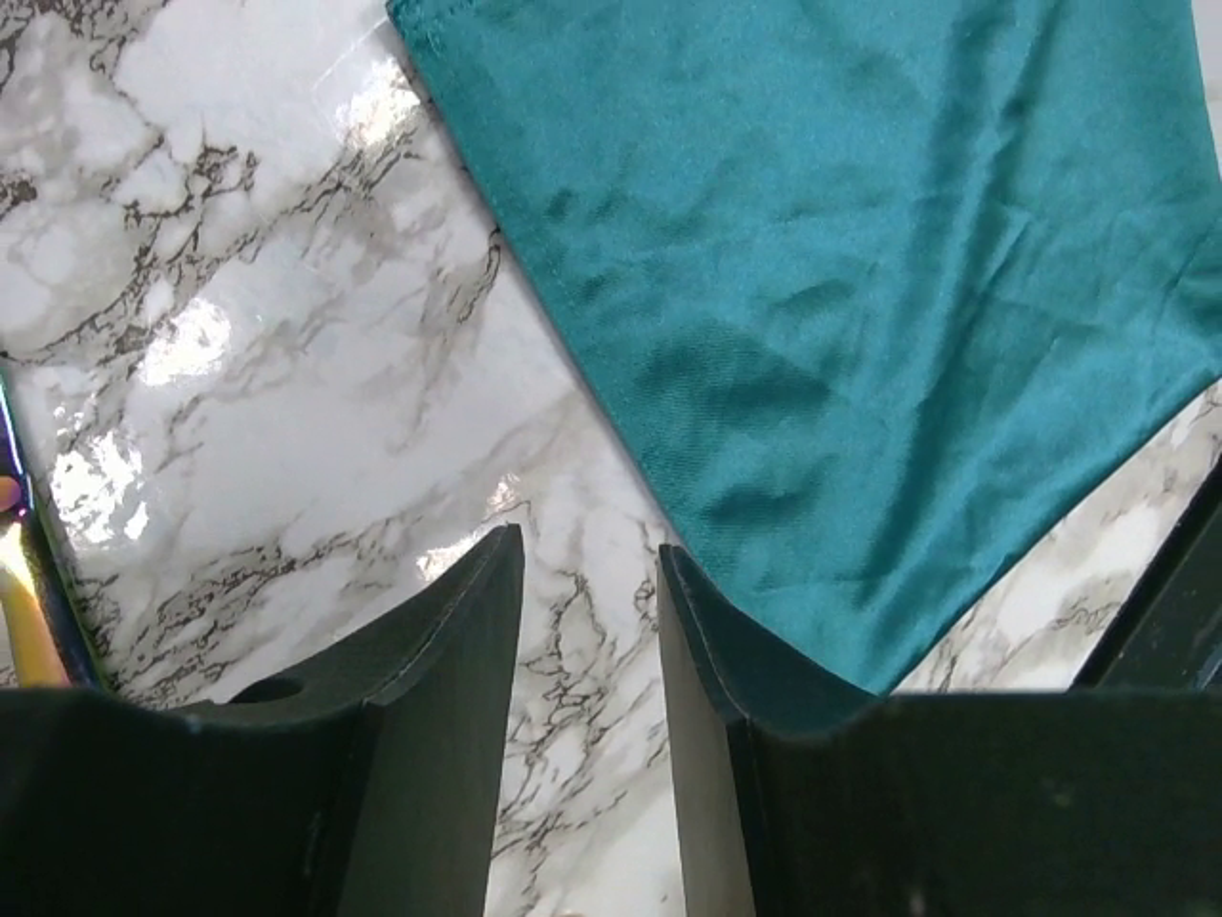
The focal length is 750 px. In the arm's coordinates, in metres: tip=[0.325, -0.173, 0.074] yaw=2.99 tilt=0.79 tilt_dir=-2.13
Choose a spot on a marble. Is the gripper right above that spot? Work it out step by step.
Marble: at (291, 373)
Where the gripper would land: (512, 505)
Offset right in the picture ≈ -0.053 m
Offset up in the picture ≈ 0.036 m
Picture right, in the arm's axes = (cos(yaw), sin(yaw)) = (cos(2.99), sin(2.99)) = (-0.989, 0.151)
Picture up, in the arm's axes = (-sin(yaw), cos(yaw)) = (-0.151, -0.989)
Move = offset right * picture right + offset up * picture up = -0.053 * (-0.989, 0.151) + 0.036 * (-0.151, -0.989) = (0.047, -0.044) m
Target = tip + move = (0.325, -0.173) + (0.047, -0.044) = (0.372, -0.217) m
Distance to move = sqrt(0.047^2 + (-0.044)^2) = 0.064 m
Lined up (within 0.02 m)? 0.064 >= 0.02, so no
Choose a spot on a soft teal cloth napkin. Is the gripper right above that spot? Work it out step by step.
Soft teal cloth napkin: at (871, 262)
Where the gripper would land: (512, 505)
Offset right in the picture ≈ 0.113 m
Offset up in the picture ≈ 0.068 m
Picture right, in the arm's axes = (cos(yaw), sin(yaw)) = (cos(2.99), sin(2.99)) = (-0.989, 0.151)
Picture up, in the arm's axes = (-sin(yaw), cos(yaw)) = (-0.151, -0.989)
Move = offset right * picture right + offset up * picture up = 0.113 * (-0.989, 0.151) + 0.068 * (-0.151, -0.989) = (-0.122, -0.050) m
Target = tip + move = (0.325, -0.173) + (-0.122, -0.050) = (0.203, -0.223) m
Distance to move = sqrt((-0.122)^2 + (-0.050)^2) = 0.132 m
Lined up (within 0.02 m)? 0.132 >= 0.02, so no
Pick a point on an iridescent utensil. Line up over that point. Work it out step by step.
Iridescent utensil: at (52, 654)
Where the gripper would land: (512, 505)
Offset right in the picture ≈ -0.106 m
Offset up in the picture ≈ -0.023 m
Picture right, in the arm's axes = (cos(yaw), sin(yaw)) = (cos(2.99), sin(2.99)) = (-0.989, 0.151)
Picture up, in the arm's axes = (-sin(yaw), cos(yaw)) = (-0.151, -0.989)
Move = offset right * picture right + offset up * picture up = -0.106 * (-0.989, 0.151) + (-0.023) * (-0.151, -0.989) = (0.108, 0.007) m
Target = tip + move = (0.325, -0.173) + (0.108, 0.007) = (0.433, -0.166) m
Distance to move = sqrt(0.108^2 + 0.007^2) = 0.108 m
Lined up before the move (within 0.02 m)? 0.108 >= 0.02, so no
